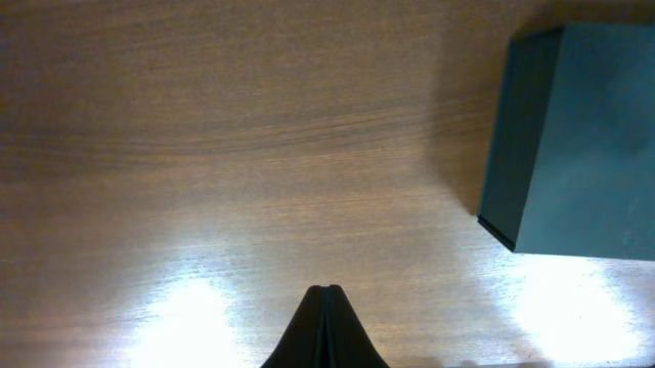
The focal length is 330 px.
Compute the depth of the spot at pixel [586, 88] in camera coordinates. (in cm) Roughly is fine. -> 24
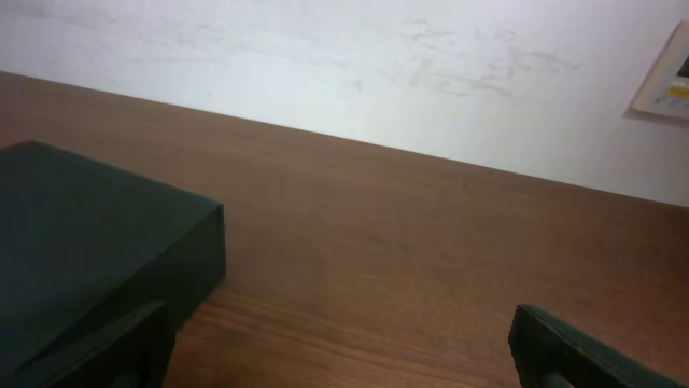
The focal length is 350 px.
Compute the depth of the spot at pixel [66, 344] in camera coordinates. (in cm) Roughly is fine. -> 17
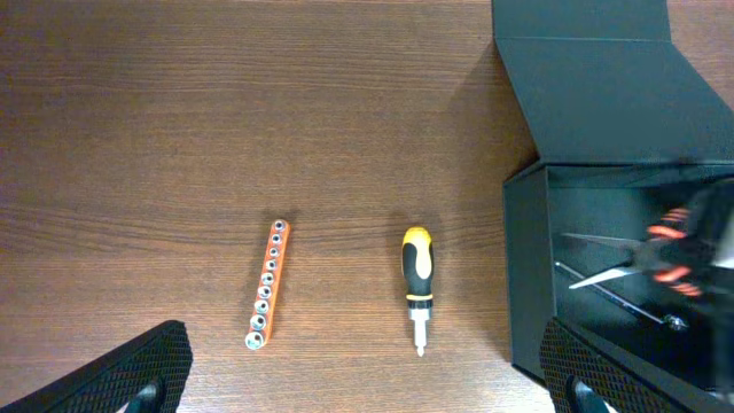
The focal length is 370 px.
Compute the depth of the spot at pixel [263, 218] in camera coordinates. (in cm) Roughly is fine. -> 37
